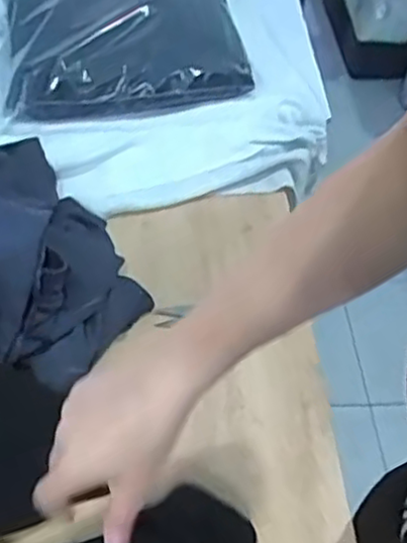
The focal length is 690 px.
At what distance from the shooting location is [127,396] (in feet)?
1.273

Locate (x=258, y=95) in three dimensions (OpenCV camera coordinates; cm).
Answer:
(7.0, -23.2, 99.9)

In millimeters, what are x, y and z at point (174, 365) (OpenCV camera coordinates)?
(-17, 54, 389)

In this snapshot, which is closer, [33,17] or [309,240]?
[309,240]

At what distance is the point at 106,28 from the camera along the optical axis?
3.249 ft

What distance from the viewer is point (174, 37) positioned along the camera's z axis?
39.51 inches

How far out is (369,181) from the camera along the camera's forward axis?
0.431 meters

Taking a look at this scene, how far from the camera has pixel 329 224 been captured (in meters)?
0.420

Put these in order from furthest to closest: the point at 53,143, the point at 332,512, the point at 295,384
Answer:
the point at 53,143
the point at 295,384
the point at 332,512

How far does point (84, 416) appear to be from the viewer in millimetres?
399

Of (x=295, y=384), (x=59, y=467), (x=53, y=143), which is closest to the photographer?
(x=59, y=467)

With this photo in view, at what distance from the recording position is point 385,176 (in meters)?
0.430

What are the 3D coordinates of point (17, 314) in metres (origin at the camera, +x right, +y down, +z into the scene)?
(-0.174, 0.040, 0.634)

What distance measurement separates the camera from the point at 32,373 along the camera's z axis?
2.022 feet

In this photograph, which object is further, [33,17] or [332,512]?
[33,17]

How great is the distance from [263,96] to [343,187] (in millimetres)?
593

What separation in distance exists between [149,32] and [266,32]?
0.871ft

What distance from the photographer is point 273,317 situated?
0.411 m

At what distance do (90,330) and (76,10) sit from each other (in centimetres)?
53.1

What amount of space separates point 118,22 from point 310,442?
0.653m

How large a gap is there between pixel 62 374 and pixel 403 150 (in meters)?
0.350

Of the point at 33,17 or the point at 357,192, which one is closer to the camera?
the point at 357,192

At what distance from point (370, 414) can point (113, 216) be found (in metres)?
0.968
